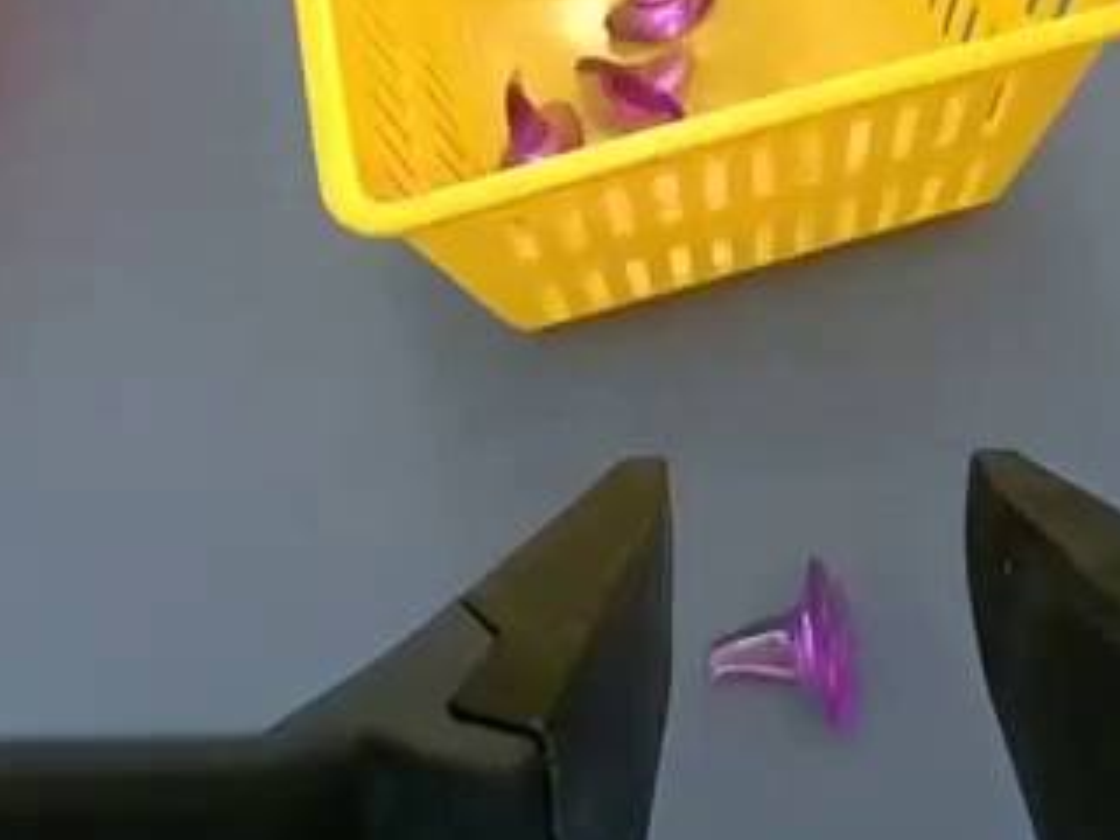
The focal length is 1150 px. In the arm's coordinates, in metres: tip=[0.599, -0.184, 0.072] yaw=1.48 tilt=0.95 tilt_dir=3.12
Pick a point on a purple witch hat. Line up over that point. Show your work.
Purple witch hat: pixel (792, 649)
Spot straight below the gripper: (820, 713)
Error right in the picture ≈ -0.004 m
Error up in the picture ≈ 0.010 m
Picture right, in the arm's axes = (cos(yaw), sin(yaw)) = (cos(1.48), sin(1.48)) = (0.091, 0.996)
Picture up, in the arm's axes = (-sin(yaw), cos(yaw)) = (-0.996, 0.091)
Move = error right * picture right + error up * picture up = -0.004 * (0.091, 0.996) + 0.010 * (-0.996, 0.091) = (-0.010, -0.003) m
New position = tip + move = (0.599, -0.184) + (-0.010, -0.003) = (0.589, -0.187) m
Length of the move = sqrt((-0.010)^2 + (-0.003)^2) = 0.010 m
Lined up already (within 0.02 m)? 0.010 < 0.02, so yes
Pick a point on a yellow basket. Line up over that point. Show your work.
Yellow basket: pixel (708, 5)
Spot straight below the gripper: (820, 713)
Error right in the picture ≈ -0.014 m
Error up in the picture ≈ 0.135 m
Picture right, in the arm's axes = (cos(yaw), sin(yaw)) = (cos(1.48), sin(1.48)) = (0.091, 0.996)
Picture up, in the arm's axes = (-sin(yaw), cos(yaw)) = (-0.996, 0.091)
Move = error right * picture right + error up * picture up = -0.014 * (0.091, 0.996) + 0.135 * (-0.996, 0.091) = (-0.136, -0.002) m
New position = tip + move = (0.599, -0.184) + (-0.136, -0.002) = (0.463, -0.186) m
Length of the move = sqrt((-0.136)^2 + (-0.002)^2) = 0.136 m
Lined up already (within 0.02 m)? 0.136 >= 0.02, so no
